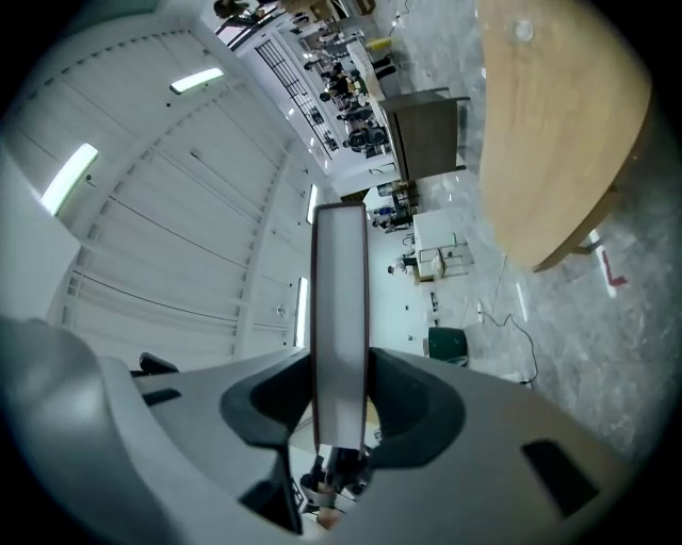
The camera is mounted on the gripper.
depth of pixel (240, 356) - 1.45 m
3D distance between pixel (390, 301) and pixel (210, 323) - 4.97 m
pixel (210, 158) observed depth - 1.46 m
pixel (390, 301) depth value - 5.29 m
closer one (pixel (241, 144), pixel (210, 323)) - Pixel (210, 323)
nearer item, pixel (249, 245) vs pixel (208, 211) - Pixel (208, 211)
distance between pixel (241, 144) and pixel (210, 158) - 0.72 m
